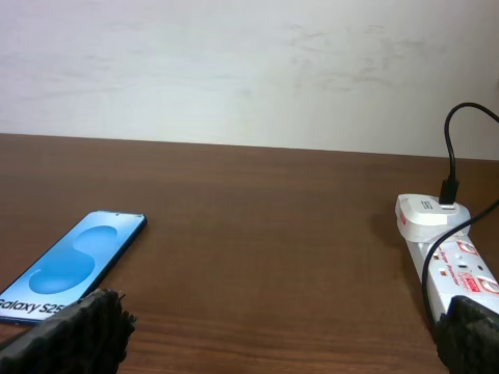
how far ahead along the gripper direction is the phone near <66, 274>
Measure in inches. 7.2 in.
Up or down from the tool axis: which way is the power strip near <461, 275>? Down.
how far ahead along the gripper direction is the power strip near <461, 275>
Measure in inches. 7.1 in.
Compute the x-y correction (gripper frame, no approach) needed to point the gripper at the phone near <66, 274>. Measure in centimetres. Left 21.1 cm, then down 13.9 cm.
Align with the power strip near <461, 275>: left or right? Right.
